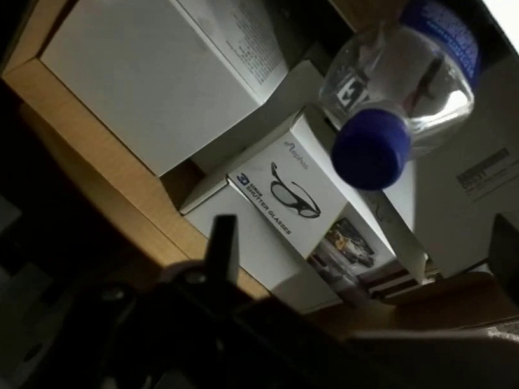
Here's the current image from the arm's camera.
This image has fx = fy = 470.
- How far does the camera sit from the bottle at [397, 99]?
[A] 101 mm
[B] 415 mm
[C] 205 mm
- C
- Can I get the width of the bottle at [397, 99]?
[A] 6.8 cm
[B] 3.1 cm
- A
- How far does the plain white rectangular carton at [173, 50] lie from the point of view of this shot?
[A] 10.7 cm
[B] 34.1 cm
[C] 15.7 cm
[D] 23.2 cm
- B
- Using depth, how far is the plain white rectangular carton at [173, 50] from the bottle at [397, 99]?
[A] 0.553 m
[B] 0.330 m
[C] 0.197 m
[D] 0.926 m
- C
